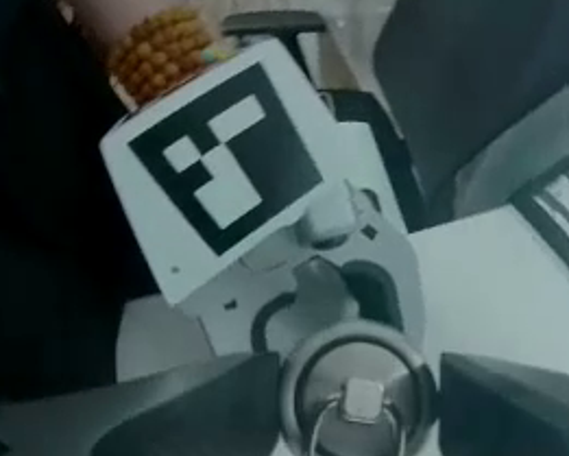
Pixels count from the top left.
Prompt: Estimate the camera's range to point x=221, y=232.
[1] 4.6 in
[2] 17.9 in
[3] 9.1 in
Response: [1] 4.6 in

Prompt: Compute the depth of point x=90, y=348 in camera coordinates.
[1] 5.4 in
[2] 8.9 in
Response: [2] 8.9 in

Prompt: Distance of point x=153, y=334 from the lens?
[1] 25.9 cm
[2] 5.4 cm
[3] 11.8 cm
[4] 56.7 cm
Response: [1] 25.9 cm

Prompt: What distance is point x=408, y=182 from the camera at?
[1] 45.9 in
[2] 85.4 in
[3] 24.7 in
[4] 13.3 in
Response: [3] 24.7 in

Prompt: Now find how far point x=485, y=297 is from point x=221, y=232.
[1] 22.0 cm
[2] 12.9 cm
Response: [1] 22.0 cm

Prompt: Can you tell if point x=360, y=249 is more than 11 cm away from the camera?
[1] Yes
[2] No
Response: [1] Yes

